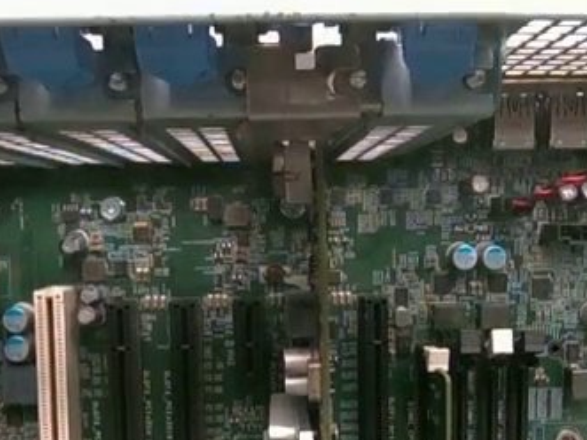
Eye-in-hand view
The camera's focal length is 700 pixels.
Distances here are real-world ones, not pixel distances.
Measured point to point, point x=188, y=430 and point x=399, y=391 are 72 mm apart.
Point x=298, y=158 is at a depth of 166 mm.
Measured from the camera, point x=46, y=224 is 228 mm away.
Along the camera's viewing axis, point x=188, y=430 is 228 mm out.
Going straight from point x=584, y=196 to point x=463, y=288 covers 48 mm.
Going straight from point x=61, y=384 to point x=298, y=158 covers 111 mm.
In this image, the depth of point x=61, y=384 is roughly 217 mm.
Measured from the camera, point x=584, y=196 is 223 mm away.
